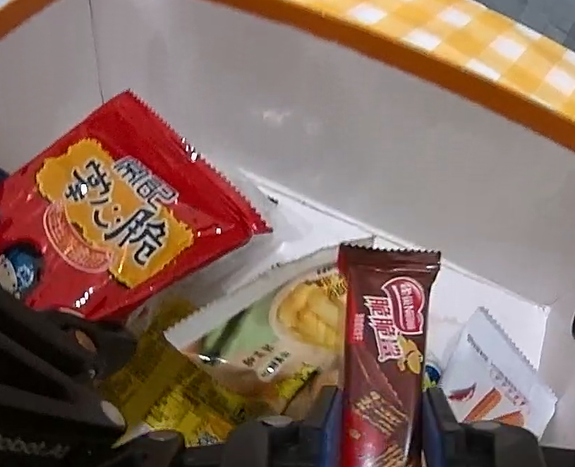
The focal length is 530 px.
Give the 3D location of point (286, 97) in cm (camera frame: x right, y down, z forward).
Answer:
(-0.2, -6.3, 24.1)

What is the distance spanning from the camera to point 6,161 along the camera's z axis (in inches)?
9.64

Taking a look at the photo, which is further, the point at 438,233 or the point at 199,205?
the point at 438,233

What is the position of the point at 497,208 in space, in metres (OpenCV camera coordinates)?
(0.095, -0.013, 0.230)

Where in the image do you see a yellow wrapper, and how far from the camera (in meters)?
(178, 393), 0.209 meters

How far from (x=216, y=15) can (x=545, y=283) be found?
0.675ft

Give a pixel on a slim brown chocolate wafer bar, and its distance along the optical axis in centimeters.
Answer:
(385, 365), 13.7 centimeters

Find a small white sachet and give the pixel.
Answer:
(497, 384)

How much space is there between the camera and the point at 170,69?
260mm

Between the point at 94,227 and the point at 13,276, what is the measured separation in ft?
0.10

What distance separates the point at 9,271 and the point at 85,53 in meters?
0.16

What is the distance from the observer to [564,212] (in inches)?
8.34

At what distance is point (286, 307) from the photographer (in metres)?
0.19

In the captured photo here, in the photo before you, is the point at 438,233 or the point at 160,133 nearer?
the point at 160,133

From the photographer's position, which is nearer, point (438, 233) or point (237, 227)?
point (237, 227)

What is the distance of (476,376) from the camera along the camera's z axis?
0.18 meters

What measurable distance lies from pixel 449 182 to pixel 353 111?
0.05 m

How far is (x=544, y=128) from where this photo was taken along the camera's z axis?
18.9cm

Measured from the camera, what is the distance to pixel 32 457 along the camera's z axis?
0.09 metres

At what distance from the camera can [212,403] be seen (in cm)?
20.8
